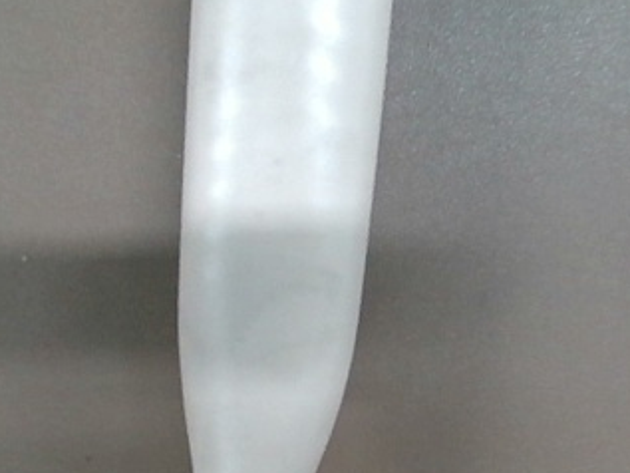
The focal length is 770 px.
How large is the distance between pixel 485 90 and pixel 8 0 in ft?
0.398

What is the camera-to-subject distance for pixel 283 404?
0.530 feet

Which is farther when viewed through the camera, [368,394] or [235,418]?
[368,394]

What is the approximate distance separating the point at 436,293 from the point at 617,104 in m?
0.064

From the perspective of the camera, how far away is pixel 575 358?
20.0cm

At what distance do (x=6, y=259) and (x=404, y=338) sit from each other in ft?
0.354

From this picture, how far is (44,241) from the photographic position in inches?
8.04

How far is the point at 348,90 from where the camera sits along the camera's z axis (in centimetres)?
15.9

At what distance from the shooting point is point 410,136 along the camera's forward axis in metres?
0.197

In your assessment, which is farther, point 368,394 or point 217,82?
point 368,394

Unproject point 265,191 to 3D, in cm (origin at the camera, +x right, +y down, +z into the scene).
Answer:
(-1.0, -0.9, 15.8)

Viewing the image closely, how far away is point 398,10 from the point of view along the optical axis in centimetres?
19.4

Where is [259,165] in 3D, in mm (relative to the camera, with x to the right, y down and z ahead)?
(-11, -14, 158)

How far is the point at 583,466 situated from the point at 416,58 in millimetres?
116

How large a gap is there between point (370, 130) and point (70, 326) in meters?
0.100

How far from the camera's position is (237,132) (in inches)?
6.22

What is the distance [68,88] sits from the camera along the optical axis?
20.0 cm

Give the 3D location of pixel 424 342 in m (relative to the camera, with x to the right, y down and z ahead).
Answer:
(0.029, 0.028, 0.201)

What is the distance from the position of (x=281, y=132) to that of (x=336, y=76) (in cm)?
1.6

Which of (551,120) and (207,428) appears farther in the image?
(551,120)

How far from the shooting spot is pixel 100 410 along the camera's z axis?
0.684ft
